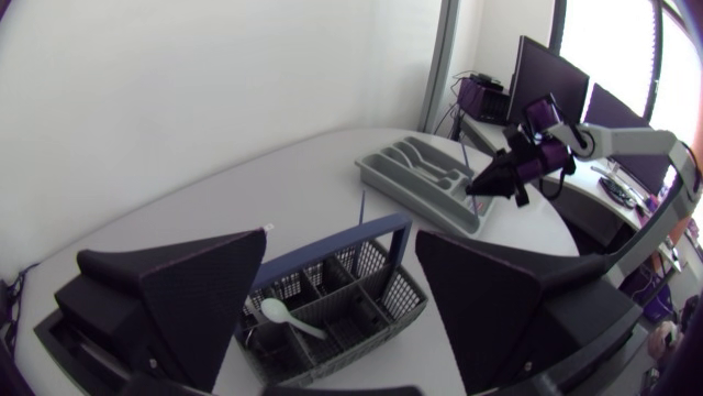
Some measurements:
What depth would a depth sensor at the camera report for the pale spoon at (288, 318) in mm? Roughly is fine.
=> 240
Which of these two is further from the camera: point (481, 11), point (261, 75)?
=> point (481, 11)
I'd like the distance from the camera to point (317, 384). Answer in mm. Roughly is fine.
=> 263
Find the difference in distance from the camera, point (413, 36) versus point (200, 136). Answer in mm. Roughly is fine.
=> 455
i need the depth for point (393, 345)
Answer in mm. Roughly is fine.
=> 320
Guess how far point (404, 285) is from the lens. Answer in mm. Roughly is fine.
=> 311
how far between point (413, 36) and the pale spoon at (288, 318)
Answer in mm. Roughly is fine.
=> 1225
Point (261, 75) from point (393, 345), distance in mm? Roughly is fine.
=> 698
